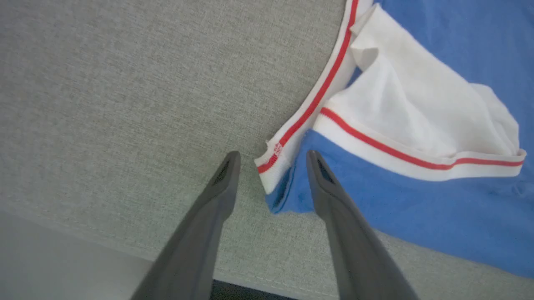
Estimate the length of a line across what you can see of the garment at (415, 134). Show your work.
Physical span ~ 12.6 cm
Endpoints: (391, 234), (435, 58)
Apparent span = sqrt((435 - 391)**2 + (234 - 58)**2) = 181 px
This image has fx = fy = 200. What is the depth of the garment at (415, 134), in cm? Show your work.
Depth = focal length * physical span / apparent span = 200 * 12.6 / 181 = 13.9 cm
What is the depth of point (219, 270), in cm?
13.2
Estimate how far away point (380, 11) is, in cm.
12.8
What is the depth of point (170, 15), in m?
0.121
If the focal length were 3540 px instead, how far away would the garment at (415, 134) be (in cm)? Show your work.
Depth = focal length * physical span / apparent span = 3540 * 12.6 / 181 = 246.4 cm
